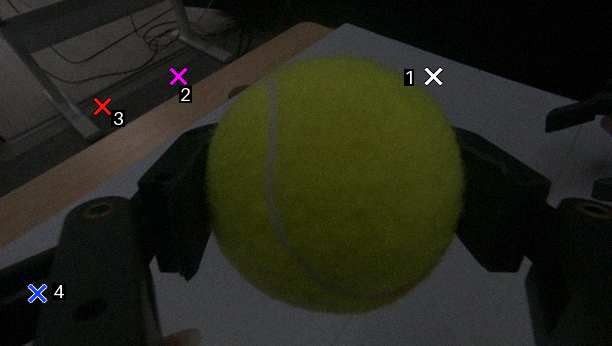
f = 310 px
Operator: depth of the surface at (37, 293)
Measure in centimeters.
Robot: around 6.5 cm
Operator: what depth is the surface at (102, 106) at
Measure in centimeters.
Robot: around 154.0 cm
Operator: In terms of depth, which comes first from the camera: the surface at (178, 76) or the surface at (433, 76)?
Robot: the surface at (433, 76)
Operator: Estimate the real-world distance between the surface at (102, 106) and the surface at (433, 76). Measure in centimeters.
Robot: around 161.5 cm
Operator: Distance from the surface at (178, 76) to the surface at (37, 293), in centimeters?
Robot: around 184.0 cm
